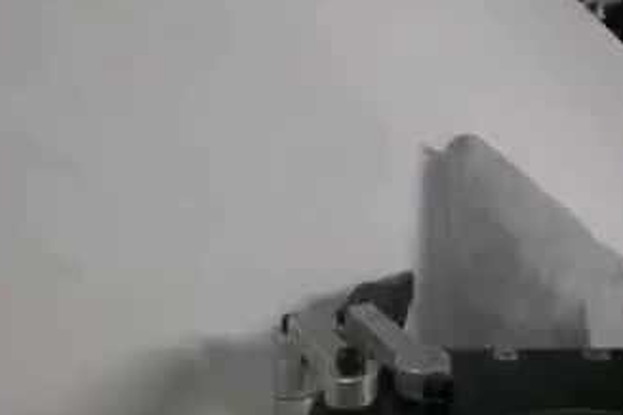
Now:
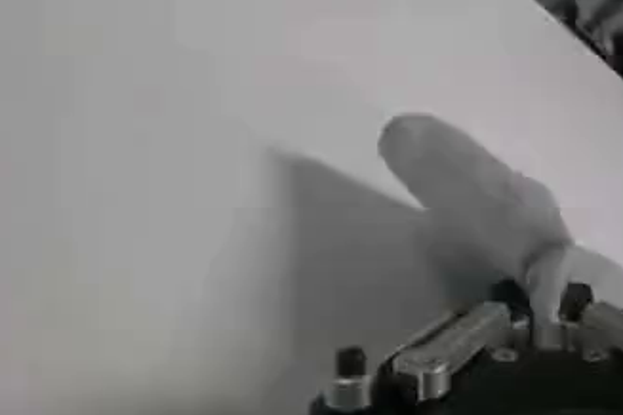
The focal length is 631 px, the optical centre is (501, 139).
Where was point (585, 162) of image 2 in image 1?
[575, 116]
